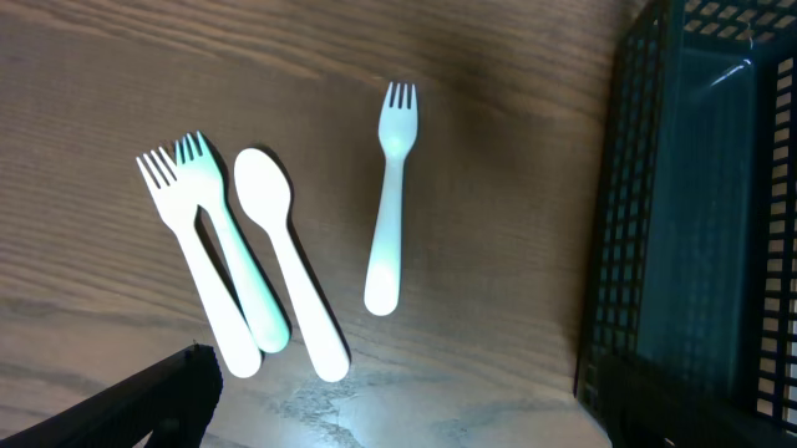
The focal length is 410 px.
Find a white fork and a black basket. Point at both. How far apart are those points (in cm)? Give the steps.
White fork: at (400, 107), depth ≈ 28.1 cm
Black basket: at (690, 310), depth ≈ 26.7 cm
Offset across the image ≈ 23.8 cm
Depth offset = 28.1 - 26.7 = 1.4 cm
Total distance = √(offset across the image² + depth offset²) = √(23.8² + 1.4²) = 23.8 cm
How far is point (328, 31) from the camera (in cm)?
29.3
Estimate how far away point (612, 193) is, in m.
0.26
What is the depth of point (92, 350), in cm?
26.1
